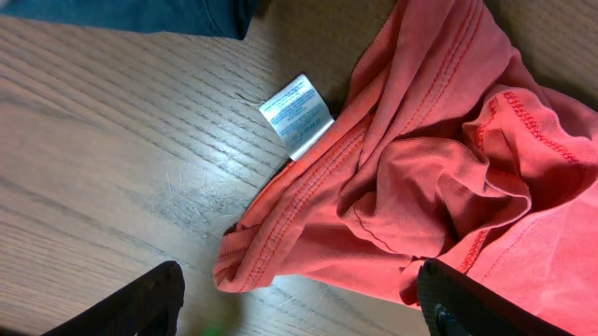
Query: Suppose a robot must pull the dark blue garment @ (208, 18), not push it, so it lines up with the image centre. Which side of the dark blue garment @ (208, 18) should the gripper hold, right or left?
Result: right
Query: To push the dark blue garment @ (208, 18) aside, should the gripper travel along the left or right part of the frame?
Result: left
